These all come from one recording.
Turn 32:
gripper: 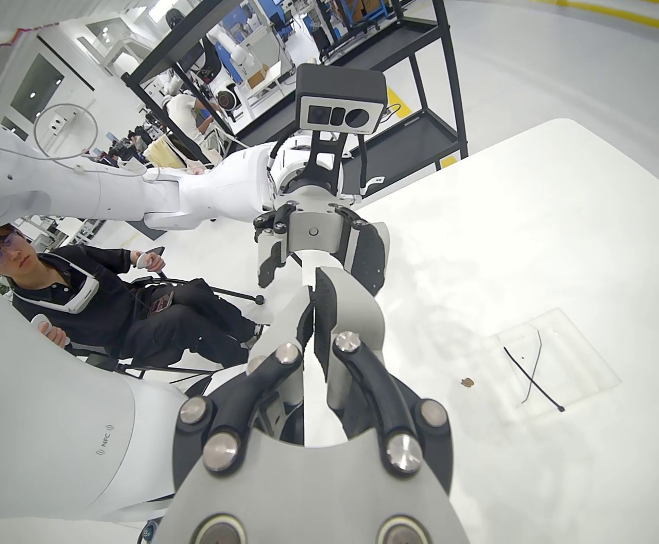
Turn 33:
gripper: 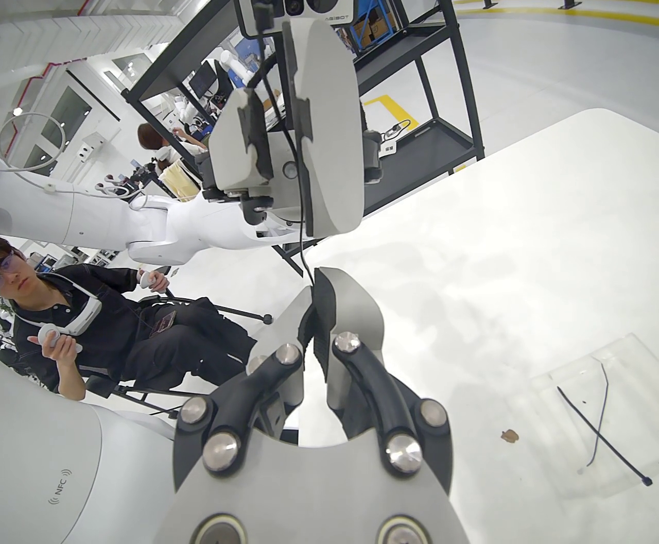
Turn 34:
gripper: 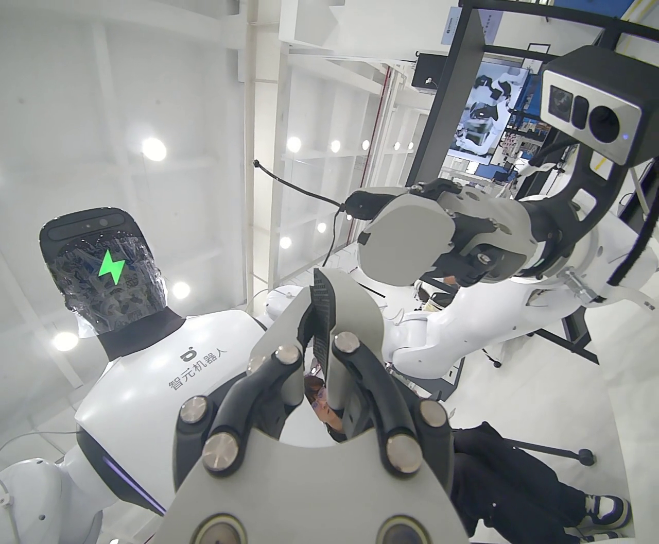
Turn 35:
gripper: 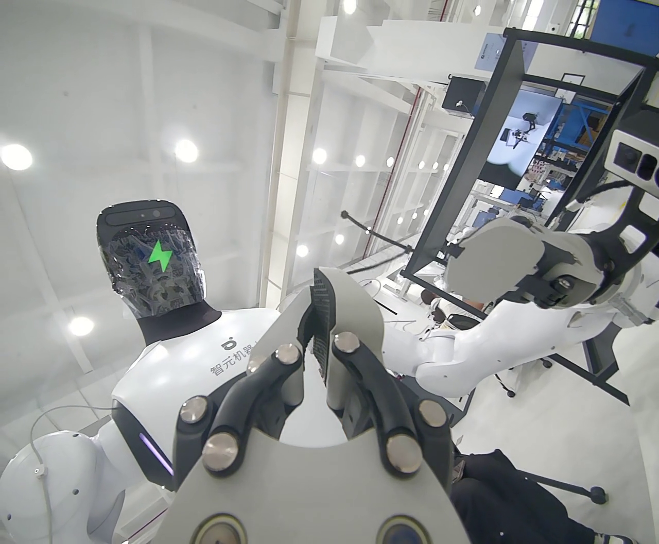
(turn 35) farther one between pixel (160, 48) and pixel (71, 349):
Pixel (71, 349).
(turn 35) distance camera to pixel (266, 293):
165.1 inches.
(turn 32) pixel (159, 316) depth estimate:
37.5 inches.
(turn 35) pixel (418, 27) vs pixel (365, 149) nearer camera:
Pixel (418, 27).
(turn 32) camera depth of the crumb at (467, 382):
12.0 inches.
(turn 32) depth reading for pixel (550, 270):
12.6 inches.
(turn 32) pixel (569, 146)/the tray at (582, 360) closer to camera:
The tray at (582, 360).
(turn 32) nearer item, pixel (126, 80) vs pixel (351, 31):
Pixel (126, 80).
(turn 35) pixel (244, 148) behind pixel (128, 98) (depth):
34.1 inches.
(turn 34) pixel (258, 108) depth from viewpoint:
105.3 inches.
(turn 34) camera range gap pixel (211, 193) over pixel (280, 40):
30.8 inches.
